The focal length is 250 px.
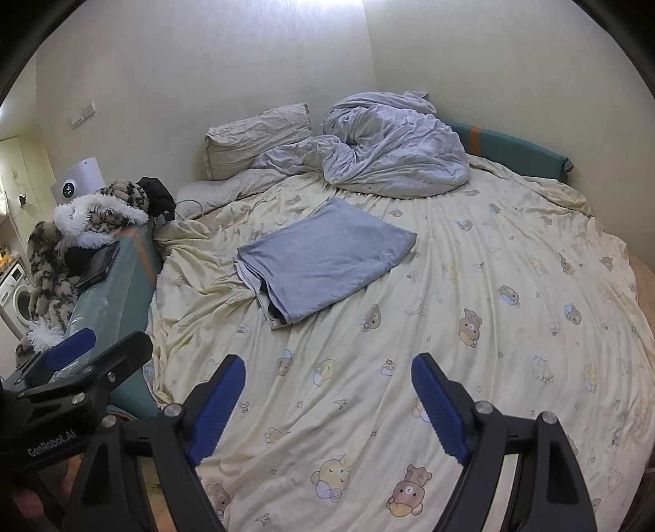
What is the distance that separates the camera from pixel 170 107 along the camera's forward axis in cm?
91.4

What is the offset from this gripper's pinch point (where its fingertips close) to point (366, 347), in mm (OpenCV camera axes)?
(66, 71, 285)

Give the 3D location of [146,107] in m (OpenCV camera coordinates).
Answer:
(-0.965, -0.948, 0.831)

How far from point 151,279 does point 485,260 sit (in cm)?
87.5

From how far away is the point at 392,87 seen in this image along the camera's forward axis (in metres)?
1.30

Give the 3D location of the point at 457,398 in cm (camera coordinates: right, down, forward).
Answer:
(5.2, 4.5, 8.3)

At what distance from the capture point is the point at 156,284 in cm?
62.1

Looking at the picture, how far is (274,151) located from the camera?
119.5cm

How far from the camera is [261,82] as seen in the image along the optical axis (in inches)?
43.14

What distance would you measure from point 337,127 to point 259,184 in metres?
0.47

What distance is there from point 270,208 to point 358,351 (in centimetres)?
70.1

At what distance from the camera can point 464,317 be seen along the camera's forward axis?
413 mm

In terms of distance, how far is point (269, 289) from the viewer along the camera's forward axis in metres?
0.54

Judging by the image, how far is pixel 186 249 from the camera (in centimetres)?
71.1

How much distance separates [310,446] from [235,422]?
13.1cm

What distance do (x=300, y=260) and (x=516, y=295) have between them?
50.6cm

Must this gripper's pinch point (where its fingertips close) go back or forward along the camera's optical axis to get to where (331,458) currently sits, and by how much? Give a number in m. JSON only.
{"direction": "forward", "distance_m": 0.155}

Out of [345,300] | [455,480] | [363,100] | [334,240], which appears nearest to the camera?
[455,480]

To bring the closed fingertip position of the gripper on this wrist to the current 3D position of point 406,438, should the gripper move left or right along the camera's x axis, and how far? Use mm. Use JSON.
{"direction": "right", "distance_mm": 107}

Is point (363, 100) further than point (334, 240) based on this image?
Yes

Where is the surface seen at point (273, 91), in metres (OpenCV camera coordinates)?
(-0.321, -1.152, 1.162)

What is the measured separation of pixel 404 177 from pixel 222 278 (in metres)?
0.69

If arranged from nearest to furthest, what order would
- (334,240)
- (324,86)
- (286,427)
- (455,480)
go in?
(455,480)
(286,427)
(334,240)
(324,86)

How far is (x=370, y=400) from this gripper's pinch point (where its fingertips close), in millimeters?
259

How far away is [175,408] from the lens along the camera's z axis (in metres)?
0.07

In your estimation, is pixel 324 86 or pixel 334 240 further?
pixel 324 86

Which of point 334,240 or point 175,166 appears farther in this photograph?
point 175,166
